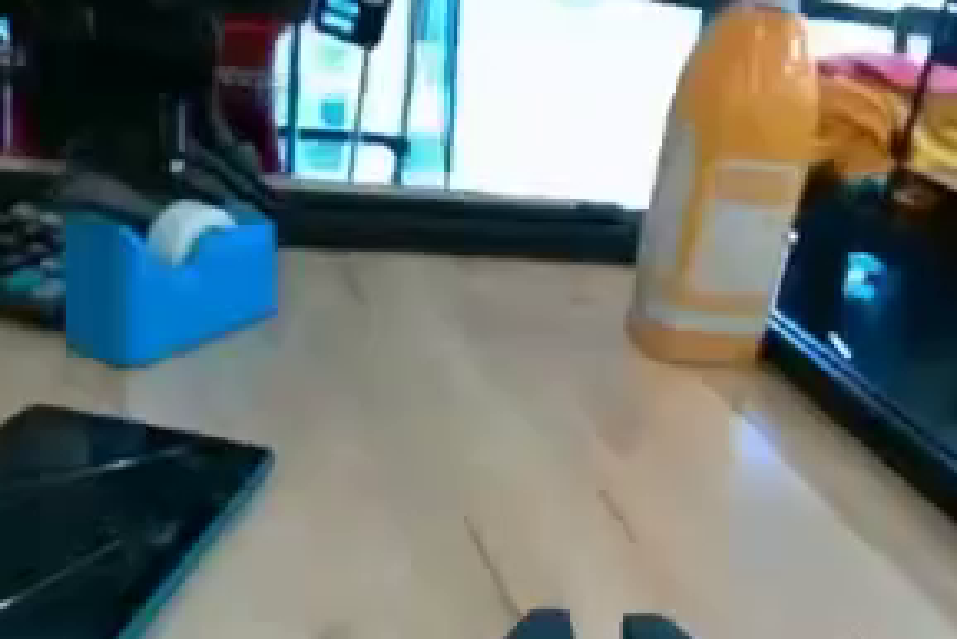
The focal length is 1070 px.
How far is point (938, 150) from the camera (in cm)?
125.4
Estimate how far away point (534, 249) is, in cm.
78.1
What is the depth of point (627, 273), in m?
0.778
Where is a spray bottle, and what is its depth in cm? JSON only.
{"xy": [740, 130], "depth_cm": 57.1}
